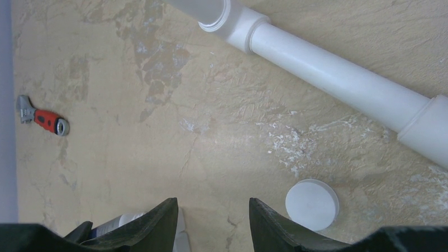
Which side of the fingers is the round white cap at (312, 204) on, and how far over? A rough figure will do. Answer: right: 8 centimetres
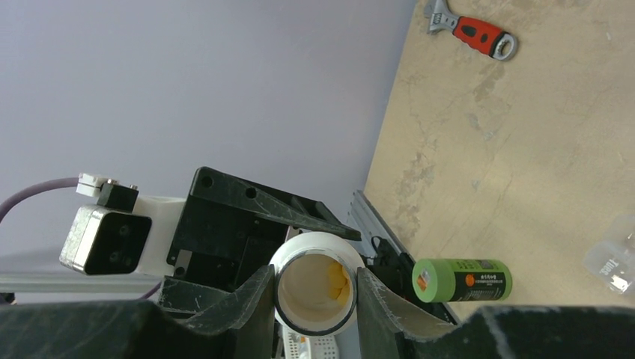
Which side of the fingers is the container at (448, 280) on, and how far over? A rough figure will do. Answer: right: 14 centimetres
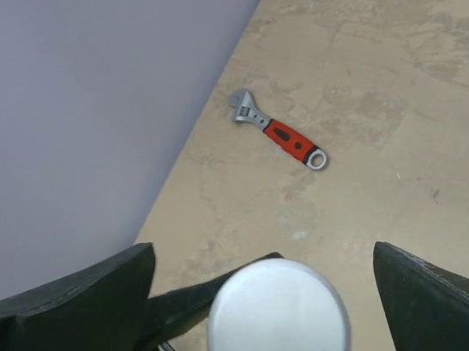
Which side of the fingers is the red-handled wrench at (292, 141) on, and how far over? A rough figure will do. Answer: right: 5 centimetres
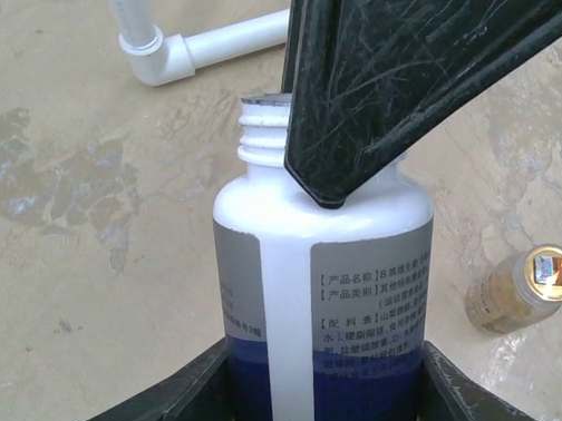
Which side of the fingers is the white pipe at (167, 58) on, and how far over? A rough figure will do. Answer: left: 15 centimetres
